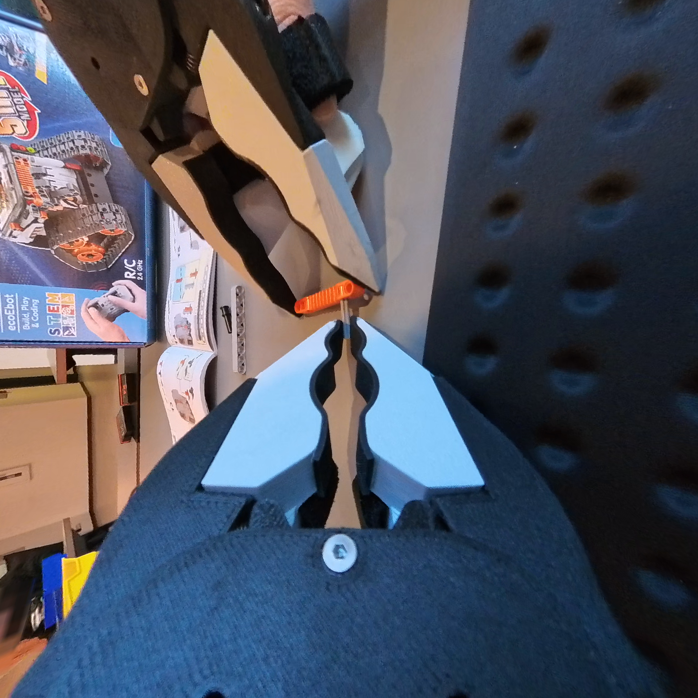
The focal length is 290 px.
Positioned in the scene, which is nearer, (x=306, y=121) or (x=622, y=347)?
(x=622, y=347)

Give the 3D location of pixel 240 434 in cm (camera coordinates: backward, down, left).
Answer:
(-7.7, 2.2, 2.8)

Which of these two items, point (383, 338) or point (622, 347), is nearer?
point (622, 347)

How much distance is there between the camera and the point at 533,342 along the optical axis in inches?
3.33

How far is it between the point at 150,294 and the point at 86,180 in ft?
0.424

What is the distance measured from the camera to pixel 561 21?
78mm

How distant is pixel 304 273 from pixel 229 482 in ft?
0.468

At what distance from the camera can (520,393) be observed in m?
0.087

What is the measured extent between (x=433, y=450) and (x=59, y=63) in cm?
50.1

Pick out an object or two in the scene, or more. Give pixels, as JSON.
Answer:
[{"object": "thin grey axle", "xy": [345, 314]}]

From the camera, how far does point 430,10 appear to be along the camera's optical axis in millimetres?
123

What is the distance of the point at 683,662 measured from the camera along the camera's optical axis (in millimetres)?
66

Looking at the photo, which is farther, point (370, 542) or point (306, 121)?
point (306, 121)

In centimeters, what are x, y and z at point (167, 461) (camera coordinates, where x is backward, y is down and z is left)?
(-7.0, 2.7, 4.3)

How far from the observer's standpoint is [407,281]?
13.5cm

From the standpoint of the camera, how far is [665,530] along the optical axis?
0.068 meters

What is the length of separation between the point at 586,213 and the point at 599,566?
91mm

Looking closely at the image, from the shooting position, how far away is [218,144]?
145 mm
